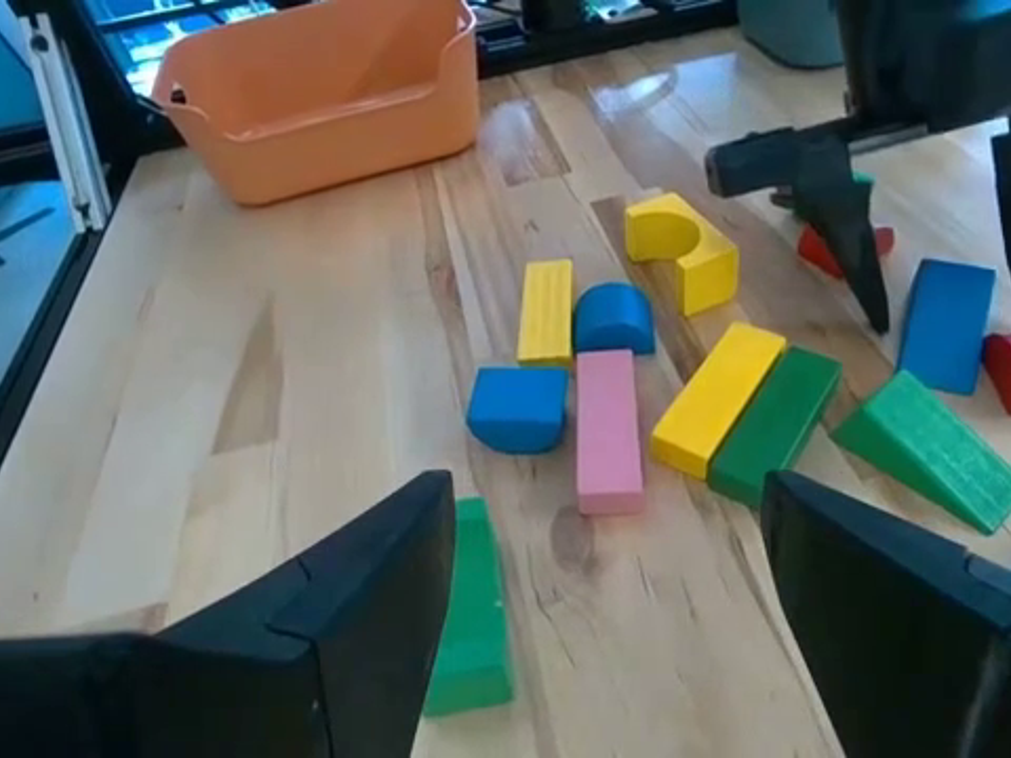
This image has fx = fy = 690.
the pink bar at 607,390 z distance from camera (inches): 11.2
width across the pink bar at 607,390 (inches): 0.9
